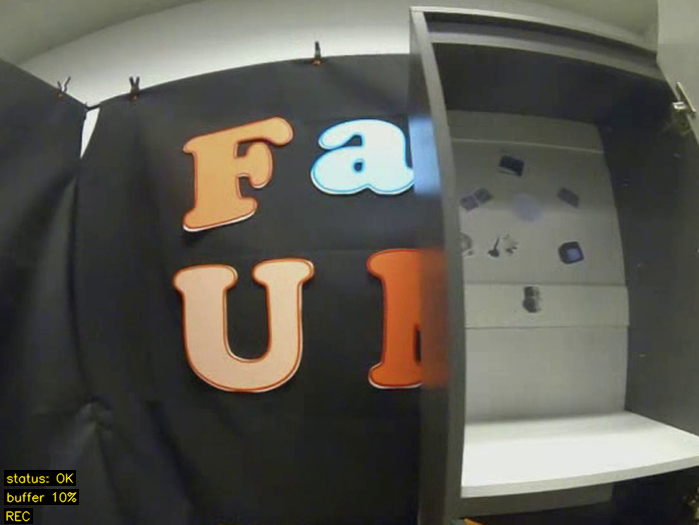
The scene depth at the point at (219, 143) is 94.6 cm.
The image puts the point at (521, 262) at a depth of 64.0 cm.
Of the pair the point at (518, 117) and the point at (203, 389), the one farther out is the point at (203, 389).
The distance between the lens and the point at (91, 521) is 61.9 cm.
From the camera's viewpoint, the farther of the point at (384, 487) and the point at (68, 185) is the point at (68, 185).
